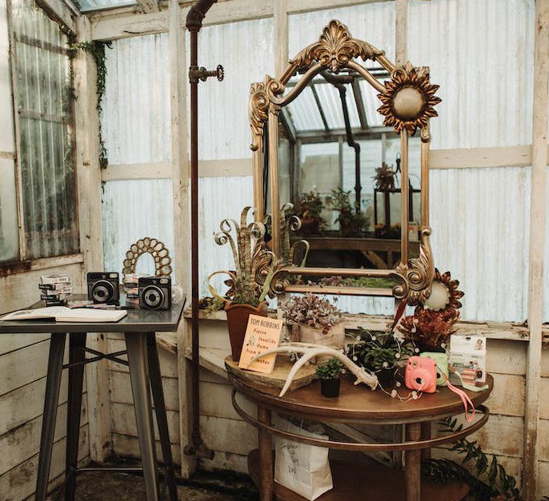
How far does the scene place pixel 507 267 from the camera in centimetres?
217

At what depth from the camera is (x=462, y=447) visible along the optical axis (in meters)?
2.18

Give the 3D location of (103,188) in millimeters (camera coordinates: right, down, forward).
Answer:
(-974, -356, 2799)

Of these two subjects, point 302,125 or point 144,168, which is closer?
point 302,125

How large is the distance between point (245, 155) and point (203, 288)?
2.43ft

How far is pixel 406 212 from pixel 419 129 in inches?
13.9

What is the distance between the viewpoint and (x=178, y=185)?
2.58 metres

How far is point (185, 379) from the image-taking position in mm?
2645

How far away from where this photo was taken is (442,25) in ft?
7.10

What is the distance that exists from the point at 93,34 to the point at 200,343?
1788 millimetres

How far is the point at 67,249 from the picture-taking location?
270 centimetres

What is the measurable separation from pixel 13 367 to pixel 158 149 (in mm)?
1309

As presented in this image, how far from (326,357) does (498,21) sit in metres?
1.59

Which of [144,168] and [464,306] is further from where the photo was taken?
[144,168]

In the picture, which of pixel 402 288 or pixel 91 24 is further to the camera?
pixel 91 24

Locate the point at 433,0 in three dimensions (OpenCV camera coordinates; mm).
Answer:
(700, -1104, 2173)

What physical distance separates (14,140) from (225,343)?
1.43m

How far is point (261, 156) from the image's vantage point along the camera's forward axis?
7.59 ft

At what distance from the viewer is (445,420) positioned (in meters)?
2.23

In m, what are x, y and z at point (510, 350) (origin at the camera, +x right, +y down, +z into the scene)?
(1.04, 0.44, 2.19)

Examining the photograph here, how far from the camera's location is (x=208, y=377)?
2.66 meters
